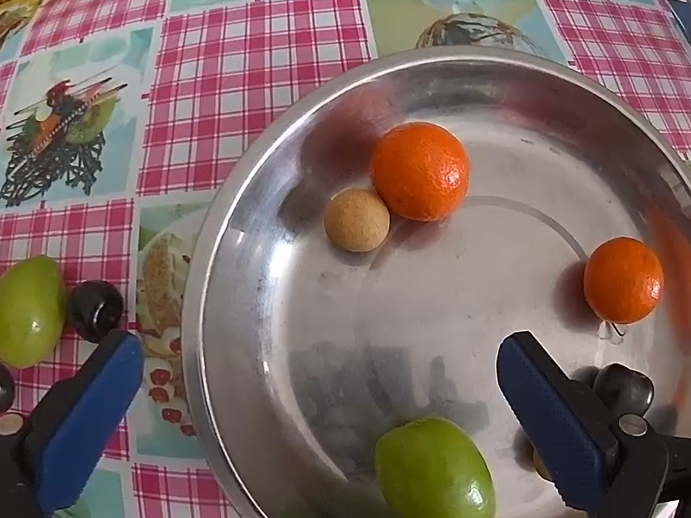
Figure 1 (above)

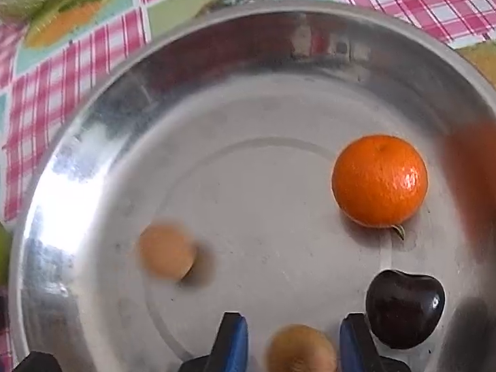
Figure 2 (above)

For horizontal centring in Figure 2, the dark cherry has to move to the left.
